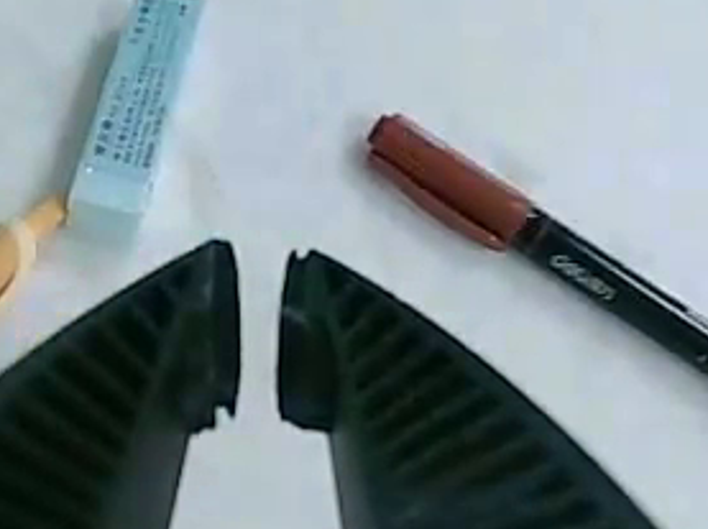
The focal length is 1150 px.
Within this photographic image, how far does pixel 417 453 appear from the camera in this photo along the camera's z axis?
0.105m

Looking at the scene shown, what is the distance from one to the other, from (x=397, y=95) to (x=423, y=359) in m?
0.178

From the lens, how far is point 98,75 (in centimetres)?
27.5

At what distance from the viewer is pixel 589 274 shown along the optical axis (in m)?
0.268

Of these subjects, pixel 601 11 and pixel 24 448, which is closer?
pixel 24 448

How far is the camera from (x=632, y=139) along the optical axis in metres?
0.297

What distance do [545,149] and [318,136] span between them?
0.058 meters

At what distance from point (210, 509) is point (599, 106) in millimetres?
144

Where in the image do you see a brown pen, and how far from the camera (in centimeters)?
(635, 305), 26.5 centimeters

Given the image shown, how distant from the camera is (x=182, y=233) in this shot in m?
0.261

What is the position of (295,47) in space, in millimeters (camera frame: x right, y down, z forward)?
(-15, -55, 290)

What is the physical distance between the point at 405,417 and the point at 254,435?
0.139m

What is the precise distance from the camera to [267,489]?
240 millimetres

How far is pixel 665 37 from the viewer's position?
0.314m

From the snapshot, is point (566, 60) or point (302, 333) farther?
point (566, 60)

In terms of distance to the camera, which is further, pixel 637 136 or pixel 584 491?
pixel 637 136

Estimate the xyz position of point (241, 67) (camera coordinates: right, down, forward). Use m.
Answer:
(-0.028, -0.049, 0.284)

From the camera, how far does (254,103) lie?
281 mm

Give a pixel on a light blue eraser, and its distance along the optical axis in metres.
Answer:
[129,113], 0.258 metres
